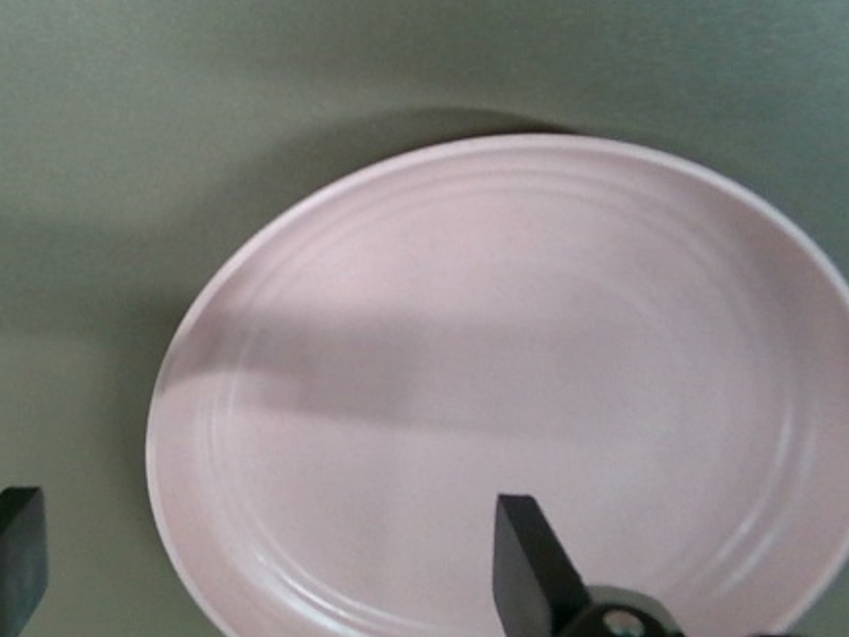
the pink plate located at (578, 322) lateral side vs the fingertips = right
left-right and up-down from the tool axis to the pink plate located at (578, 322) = right by 83 millimetres, up by 36 millimetres
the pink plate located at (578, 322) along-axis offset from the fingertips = 54 millimetres
